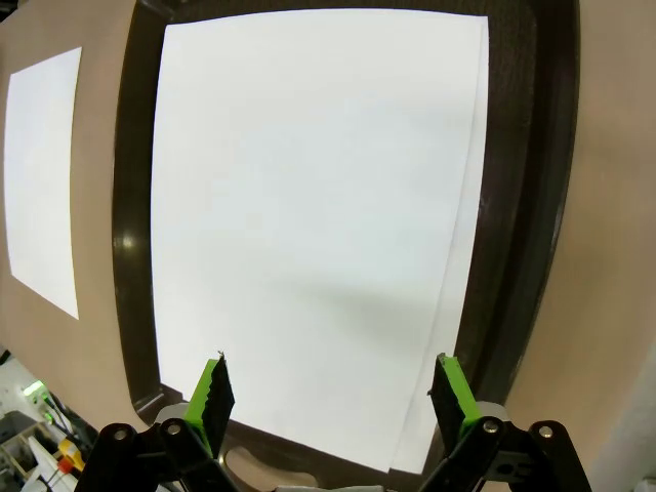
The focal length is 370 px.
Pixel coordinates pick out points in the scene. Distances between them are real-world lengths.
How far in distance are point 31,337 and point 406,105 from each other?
1.945 ft

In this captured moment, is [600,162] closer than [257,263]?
Yes

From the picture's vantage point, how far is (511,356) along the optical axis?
0.593 feet

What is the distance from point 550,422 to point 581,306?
0.389 ft

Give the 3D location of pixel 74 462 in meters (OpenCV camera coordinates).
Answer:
(-0.660, 0.532, 0.681)

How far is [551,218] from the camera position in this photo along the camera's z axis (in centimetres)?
15.3

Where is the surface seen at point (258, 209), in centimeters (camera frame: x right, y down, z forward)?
(-4.4, -2.9, 22.7)

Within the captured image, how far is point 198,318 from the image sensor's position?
0.266 meters

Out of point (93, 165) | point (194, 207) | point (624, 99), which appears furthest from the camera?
point (93, 165)

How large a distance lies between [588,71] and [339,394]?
0.820 feet

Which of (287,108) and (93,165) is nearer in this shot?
(287,108)

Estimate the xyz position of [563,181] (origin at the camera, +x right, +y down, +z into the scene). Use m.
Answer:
(0.108, -0.034, 0.145)

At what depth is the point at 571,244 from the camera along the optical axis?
0.171 meters

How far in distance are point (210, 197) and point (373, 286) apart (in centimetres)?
12.3

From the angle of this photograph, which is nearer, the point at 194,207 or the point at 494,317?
the point at 494,317

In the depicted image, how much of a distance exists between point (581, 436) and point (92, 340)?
1.513 ft

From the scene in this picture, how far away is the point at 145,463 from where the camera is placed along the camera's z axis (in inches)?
3.18

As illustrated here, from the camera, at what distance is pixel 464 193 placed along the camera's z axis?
183 millimetres

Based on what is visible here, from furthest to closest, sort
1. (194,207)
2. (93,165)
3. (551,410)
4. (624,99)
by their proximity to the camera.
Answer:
(93,165) → (194,207) → (551,410) → (624,99)

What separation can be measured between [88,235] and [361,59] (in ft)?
0.962

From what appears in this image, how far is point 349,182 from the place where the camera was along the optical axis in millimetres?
204

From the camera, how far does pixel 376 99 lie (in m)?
0.188

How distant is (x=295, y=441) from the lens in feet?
0.853
